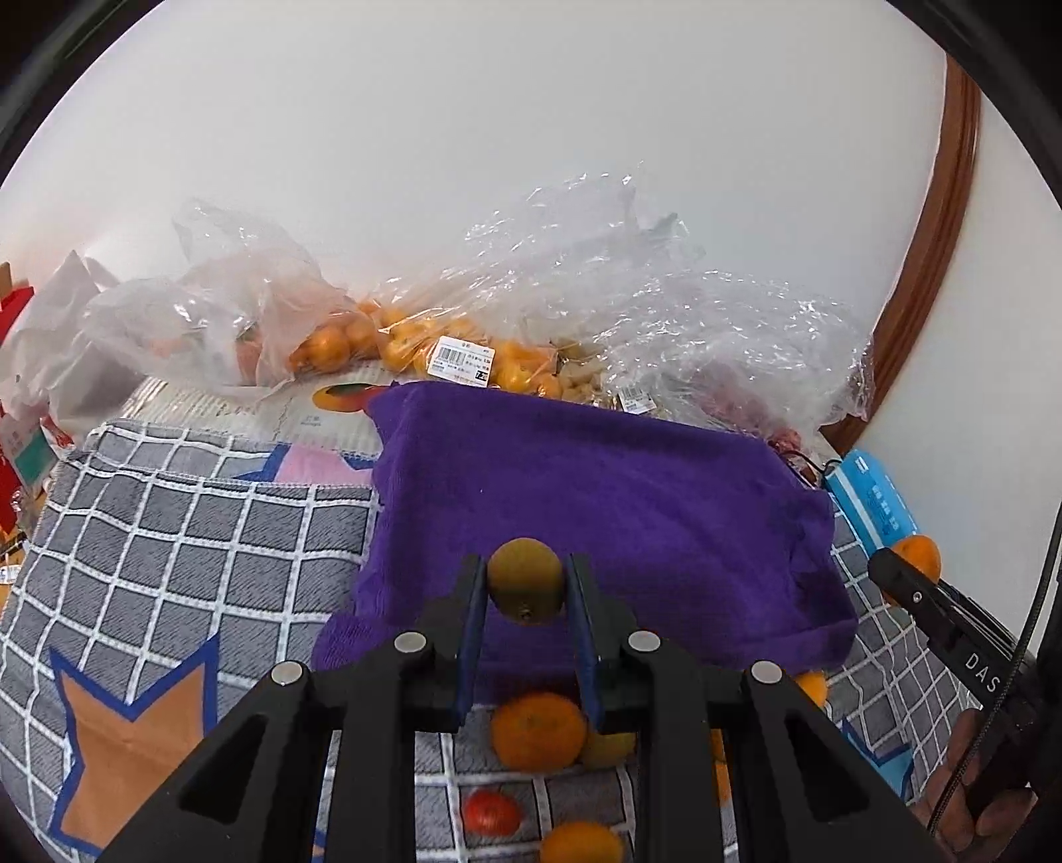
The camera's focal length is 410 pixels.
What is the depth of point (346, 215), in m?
0.32
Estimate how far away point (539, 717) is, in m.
0.14
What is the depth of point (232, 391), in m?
0.26
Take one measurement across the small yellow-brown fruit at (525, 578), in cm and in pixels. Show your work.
True size ≈ 2.6 cm
Edges: (524, 537), (528, 624)
Size in the image = sqrt((528 - 524)^2 + (624 - 537)^2) = 87 px
